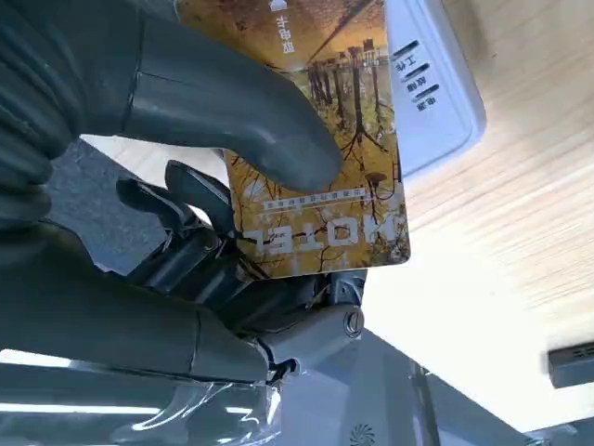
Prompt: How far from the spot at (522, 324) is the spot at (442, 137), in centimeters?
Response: About 23.6 cm.

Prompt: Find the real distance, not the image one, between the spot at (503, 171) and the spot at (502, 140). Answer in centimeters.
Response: About 2.1 cm.

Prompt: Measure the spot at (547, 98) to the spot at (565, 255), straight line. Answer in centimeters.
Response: About 13.2 cm.

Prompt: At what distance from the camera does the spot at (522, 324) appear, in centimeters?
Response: About 32.4 cm.

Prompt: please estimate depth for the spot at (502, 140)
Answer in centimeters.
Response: About 19.6 cm.

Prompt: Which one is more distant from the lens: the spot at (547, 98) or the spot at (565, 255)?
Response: The spot at (565, 255).

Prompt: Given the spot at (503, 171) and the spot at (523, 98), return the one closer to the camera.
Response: The spot at (523, 98).

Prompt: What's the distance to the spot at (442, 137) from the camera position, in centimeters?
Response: About 16.9 cm.

